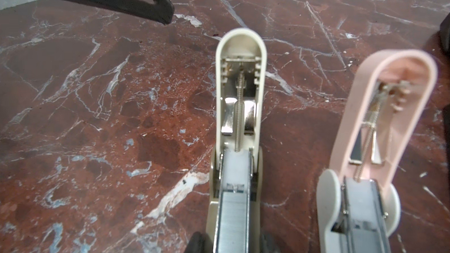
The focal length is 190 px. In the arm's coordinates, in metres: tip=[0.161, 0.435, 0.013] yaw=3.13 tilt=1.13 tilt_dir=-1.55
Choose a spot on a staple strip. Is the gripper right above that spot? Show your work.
Staple strip: at (233, 225)
Spot straight below the gripper: (226, 241)
Offset right in the picture ≈ 0.004 m
Offset up in the picture ≈ 0.003 m
Picture right, in the arm's axes = (cos(yaw), sin(yaw)) = (cos(3.13), sin(3.13)) = (-1.000, 0.012)
Picture up, in the arm's axes = (-sin(yaw), cos(yaw)) = (-0.012, -1.000)
Move = offset right * picture right + offset up * picture up = 0.004 * (-1.000, 0.012) + 0.003 * (-0.012, -1.000) = (-0.004, -0.003) m
Goal = tip + move = (0.161, 0.435) + (-0.004, -0.003) = (0.157, 0.432) m
Distance to move = sqrt((-0.004)^2 + (-0.003)^2) = 0.005 m
Lined up (within 0.02 m)? 0.005 < 0.02, so yes
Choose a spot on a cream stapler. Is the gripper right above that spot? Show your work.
Cream stapler: at (237, 167)
Spot straight below the gripper: (226, 241)
Offset right in the picture ≈ 0.007 m
Offset up in the picture ≈ 0.028 m
Picture right, in the arm's axes = (cos(yaw), sin(yaw)) = (cos(3.13), sin(3.13)) = (-1.000, 0.012)
Picture up, in the arm's axes = (-sin(yaw), cos(yaw)) = (-0.012, -1.000)
Move = offset right * picture right + offset up * picture up = 0.007 * (-1.000, 0.012) + 0.028 * (-0.012, -1.000) = (-0.007, -0.028) m
Goal = tip + move = (0.161, 0.435) + (-0.007, -0.028) = (0.154, 0.407) m
Distance to move = sqrt((-0.007)^2 + (-0.028)^2) = 0.029 m
Lined up (within 0.02 m)? 0.029 >= 0.02, so no
